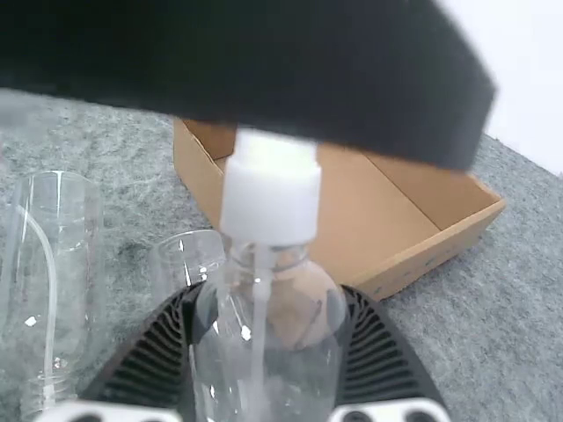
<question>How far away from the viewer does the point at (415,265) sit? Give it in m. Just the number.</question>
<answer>0.219</answer>
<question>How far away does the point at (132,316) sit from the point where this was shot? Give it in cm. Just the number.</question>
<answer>20.4</answer>
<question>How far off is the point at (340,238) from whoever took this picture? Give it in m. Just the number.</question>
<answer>0.266</answer>
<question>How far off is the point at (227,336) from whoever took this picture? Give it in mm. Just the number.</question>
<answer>99</answer>
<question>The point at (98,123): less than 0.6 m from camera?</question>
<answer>yes</answer>
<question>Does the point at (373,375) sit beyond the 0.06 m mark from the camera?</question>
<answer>yes</answer>
